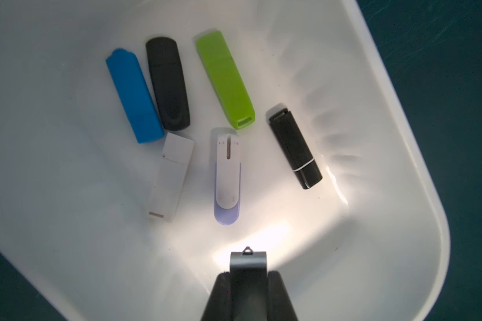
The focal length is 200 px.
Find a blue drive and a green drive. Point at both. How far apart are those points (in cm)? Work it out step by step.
Blue drive: at (134, 96), depth ≈ 12.3 cm
Green drive: at (224, 79), depth ≈ 12.9 cm
Gap across the image ≈ 5.7 cm
Depth gap = 12.9 - 12.3 = 0.6 cm
Straight-line distance = √(gap across the image² + depth gap²) = √(5.7² + 0.6²) = 5.7 cm
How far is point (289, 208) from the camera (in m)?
0.157
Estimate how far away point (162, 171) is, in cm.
13.7
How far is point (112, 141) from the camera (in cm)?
13.0
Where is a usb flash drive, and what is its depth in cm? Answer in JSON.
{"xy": [247, 261], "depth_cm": 8.1}
